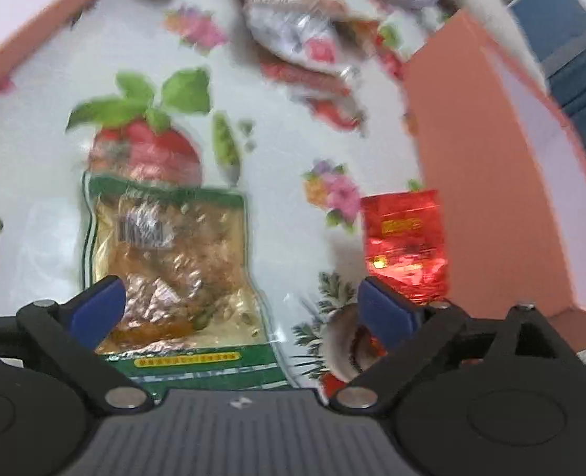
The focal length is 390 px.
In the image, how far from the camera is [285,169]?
0.883 feet

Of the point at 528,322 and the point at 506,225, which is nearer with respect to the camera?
the point at 528,322

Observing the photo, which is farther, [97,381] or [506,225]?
[506,225]

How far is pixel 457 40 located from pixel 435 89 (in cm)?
6.3

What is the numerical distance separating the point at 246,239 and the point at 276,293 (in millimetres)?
36

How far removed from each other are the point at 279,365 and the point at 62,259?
0.127 metres

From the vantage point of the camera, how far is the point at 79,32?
211mm

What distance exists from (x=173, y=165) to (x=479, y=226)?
9.34 inches

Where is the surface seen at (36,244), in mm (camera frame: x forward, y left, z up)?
(159, 121, -6)

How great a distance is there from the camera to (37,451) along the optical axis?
0.138 ft

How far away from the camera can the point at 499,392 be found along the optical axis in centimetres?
6.1

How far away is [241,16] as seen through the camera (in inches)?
12.26

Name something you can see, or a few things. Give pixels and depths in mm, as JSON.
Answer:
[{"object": "tabletop", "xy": [33, 155], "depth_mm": 169}]

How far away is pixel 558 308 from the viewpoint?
0.214 m

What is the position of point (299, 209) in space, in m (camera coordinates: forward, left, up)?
(0.262, -0.004, 0.019)

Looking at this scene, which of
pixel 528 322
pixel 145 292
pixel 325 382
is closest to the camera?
pixel 528 322

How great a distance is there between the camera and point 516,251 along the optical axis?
0.844ft

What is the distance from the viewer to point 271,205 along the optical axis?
0.822 feet
